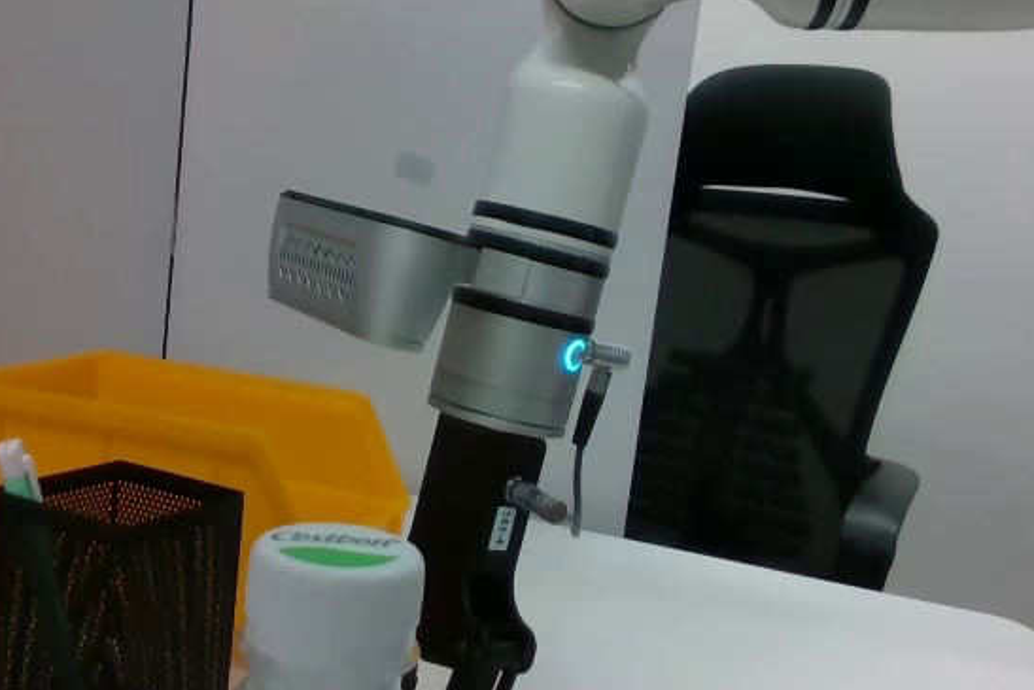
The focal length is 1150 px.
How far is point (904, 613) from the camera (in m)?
0.767
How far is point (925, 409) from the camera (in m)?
2.264
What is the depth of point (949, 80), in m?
2.134
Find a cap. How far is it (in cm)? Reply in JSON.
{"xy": [333, 586], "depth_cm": 19.2}
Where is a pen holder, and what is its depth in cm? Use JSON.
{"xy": [110, 577], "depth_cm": 42.7}
